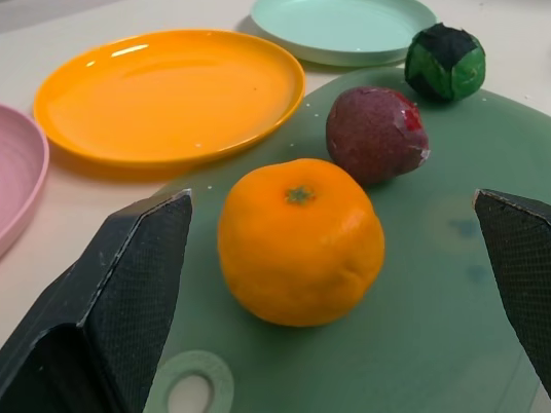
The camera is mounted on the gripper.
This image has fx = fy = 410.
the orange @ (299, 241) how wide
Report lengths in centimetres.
Close to 6.5 centimetres.
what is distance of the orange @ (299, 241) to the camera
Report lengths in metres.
Close to 0.146 metres.
